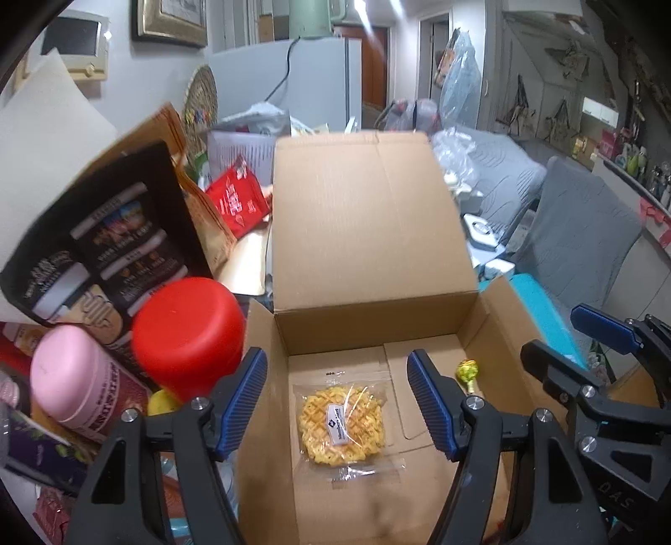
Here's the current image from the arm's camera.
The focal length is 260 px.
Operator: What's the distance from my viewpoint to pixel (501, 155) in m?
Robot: 0.527
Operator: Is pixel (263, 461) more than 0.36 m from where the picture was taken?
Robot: No
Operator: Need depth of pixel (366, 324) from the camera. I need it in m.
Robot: 0.281
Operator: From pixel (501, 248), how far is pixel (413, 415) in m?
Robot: 0.378
